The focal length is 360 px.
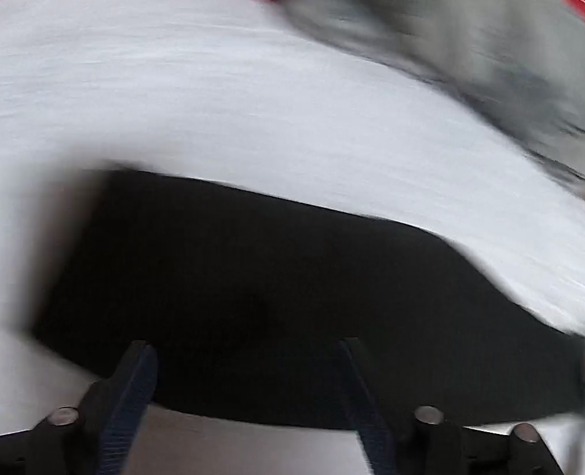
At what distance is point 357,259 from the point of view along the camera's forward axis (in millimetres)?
259

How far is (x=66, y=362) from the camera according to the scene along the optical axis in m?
0.161

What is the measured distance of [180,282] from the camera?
205 millimetres

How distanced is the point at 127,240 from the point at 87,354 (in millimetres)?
74

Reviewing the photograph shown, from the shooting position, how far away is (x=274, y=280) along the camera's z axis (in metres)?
0.229

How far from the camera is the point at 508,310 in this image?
0.308 m

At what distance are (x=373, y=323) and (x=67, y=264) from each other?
0.204m

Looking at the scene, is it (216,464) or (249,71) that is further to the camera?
(249,71)

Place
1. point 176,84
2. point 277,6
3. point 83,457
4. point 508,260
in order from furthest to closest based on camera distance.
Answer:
point 277,6 > point 508,260 > point 176,84 > point 83,457

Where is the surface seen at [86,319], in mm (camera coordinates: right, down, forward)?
(-116, 46, 175)

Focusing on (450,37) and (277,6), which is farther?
(277,6)

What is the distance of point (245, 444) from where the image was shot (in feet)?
0.588

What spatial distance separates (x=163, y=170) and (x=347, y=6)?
0.337 metres

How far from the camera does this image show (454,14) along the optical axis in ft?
1.111

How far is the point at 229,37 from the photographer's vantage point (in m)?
0.348

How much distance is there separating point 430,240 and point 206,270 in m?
0.194

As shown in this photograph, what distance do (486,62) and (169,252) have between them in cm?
44.5

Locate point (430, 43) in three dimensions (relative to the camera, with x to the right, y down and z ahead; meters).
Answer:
(0.186, -0.250, 0.392)

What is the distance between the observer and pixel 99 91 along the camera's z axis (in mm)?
250

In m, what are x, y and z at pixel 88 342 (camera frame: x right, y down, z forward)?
(-0.112, 0.059, 0.170)

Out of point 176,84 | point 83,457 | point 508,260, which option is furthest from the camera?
point 508,260

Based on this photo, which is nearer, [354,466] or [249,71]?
[354,466]

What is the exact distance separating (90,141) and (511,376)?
0.411m
